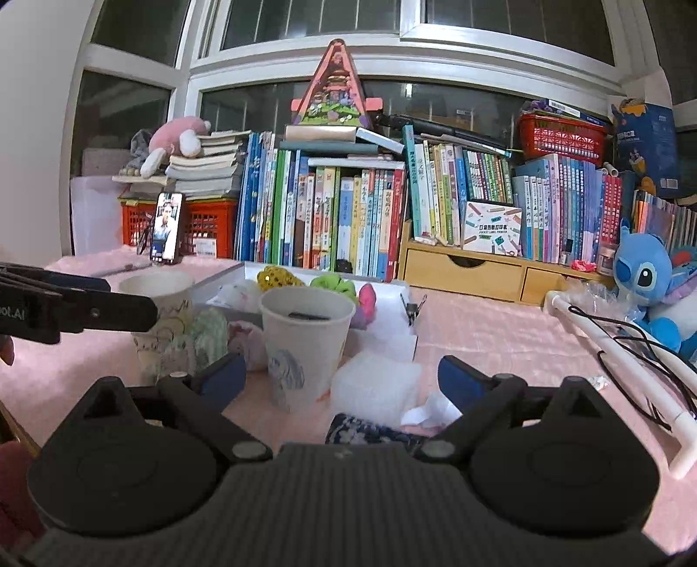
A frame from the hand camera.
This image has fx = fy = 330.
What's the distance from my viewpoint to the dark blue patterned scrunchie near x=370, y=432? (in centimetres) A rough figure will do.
~20 centimetres
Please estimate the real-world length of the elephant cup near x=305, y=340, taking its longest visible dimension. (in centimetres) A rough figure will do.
~10 centimetres
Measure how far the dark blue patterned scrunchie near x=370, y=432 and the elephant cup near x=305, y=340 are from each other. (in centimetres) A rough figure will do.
~8 centimetres
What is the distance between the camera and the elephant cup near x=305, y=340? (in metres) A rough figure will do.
~0.22 metres
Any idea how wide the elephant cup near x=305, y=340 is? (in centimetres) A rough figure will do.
~6 centimetres
